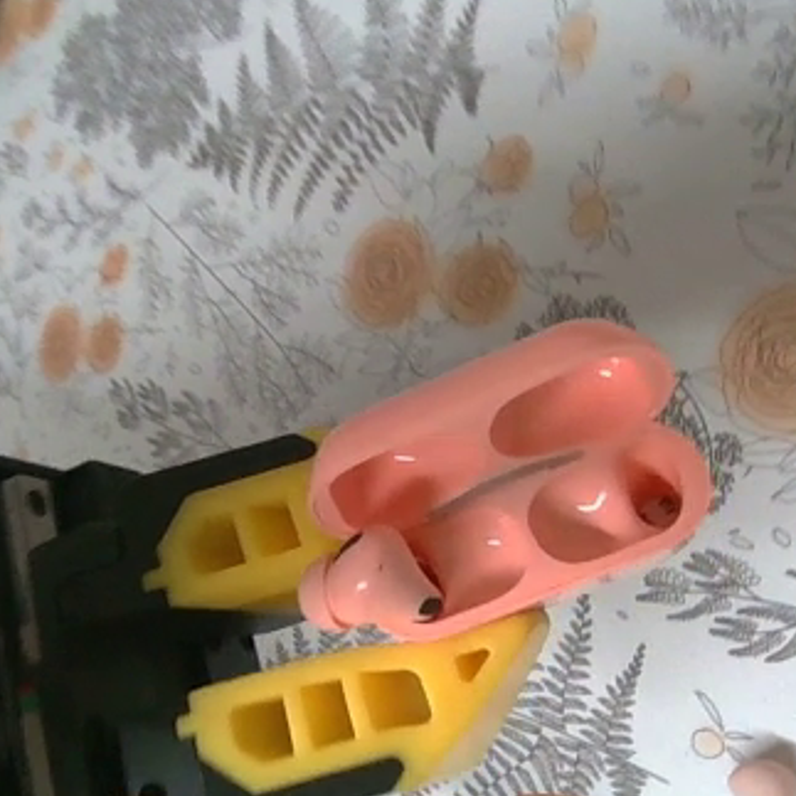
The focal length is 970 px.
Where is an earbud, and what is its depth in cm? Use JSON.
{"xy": [767, 784], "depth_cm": 23.7}
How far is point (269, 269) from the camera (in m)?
0.392
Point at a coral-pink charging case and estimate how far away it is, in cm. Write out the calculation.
Pixel: (531, 476)
Edges: (463, 368), (554, 595)
Size in the image = sqrt((554 - 463)^2 + (595 - 368)^2) = 245 px
Real size: about 4.0 cm
Distance = focal length * real size / size in the image = 970 * 4.0 / 245 = 15.8 cm
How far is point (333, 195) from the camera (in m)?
0.370
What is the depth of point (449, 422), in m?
0.147
